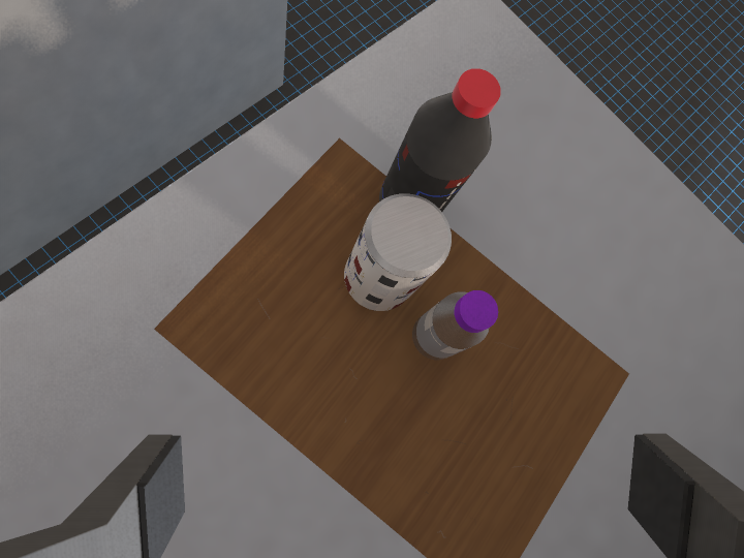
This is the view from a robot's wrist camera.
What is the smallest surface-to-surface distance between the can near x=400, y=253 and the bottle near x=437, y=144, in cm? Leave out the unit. 2.2
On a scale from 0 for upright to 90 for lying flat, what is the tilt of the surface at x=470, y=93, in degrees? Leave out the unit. 90
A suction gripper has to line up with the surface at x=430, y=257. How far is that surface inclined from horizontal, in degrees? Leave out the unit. 1
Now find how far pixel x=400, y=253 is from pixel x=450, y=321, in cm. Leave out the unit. 6.9
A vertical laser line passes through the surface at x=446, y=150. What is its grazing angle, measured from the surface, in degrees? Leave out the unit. 26
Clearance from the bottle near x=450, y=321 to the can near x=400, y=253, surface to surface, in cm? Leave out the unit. 2.0
